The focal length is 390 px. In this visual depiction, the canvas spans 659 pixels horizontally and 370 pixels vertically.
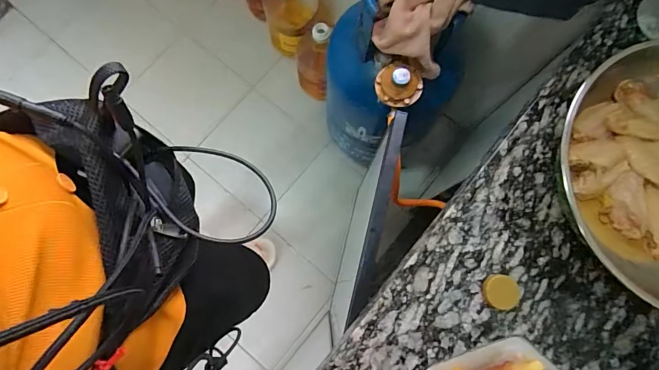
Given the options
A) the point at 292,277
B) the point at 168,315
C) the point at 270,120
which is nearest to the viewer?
the point at 168,315

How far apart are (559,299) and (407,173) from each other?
32.73 inches

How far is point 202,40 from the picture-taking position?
4.702ft

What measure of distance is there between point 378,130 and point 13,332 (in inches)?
32.18

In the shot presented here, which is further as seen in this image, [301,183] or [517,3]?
[301,183]

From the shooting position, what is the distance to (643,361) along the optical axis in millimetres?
454

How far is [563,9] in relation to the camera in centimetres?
61.2

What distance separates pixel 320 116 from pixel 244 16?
1.501 ft

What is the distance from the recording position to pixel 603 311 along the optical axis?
46.3cm

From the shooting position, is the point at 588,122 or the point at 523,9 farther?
the point at 523,9

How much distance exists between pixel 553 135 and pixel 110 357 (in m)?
0.544

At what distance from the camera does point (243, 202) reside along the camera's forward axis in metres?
1.251

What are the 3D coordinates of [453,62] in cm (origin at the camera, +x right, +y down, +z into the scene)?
(33.7, -33.2, 105.9)

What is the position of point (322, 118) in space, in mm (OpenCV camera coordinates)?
(-26, -230, 1348)

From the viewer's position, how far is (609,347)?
0.457m

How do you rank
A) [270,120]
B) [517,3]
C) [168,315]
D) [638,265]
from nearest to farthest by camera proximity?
1. [168,315]
2. [638,265]
3. [517,3]
4. [270,120]

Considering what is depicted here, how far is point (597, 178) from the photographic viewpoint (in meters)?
0.473

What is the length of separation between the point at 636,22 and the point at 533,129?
0.225 metres

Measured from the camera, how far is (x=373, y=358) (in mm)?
450

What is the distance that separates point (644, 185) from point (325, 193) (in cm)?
91.4

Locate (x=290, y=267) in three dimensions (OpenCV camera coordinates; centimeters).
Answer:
(-12.4, 26.3, 123.8)

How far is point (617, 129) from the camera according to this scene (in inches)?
18.88
